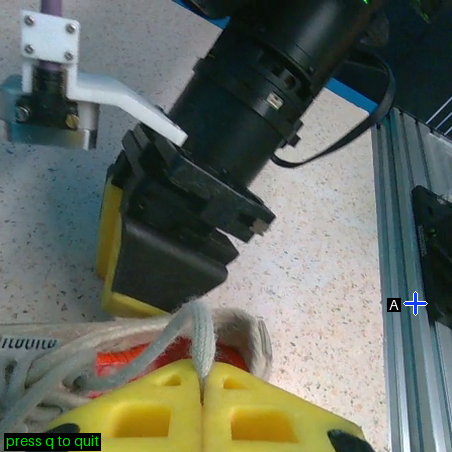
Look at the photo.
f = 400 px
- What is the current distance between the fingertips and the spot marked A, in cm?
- 33.3 cm
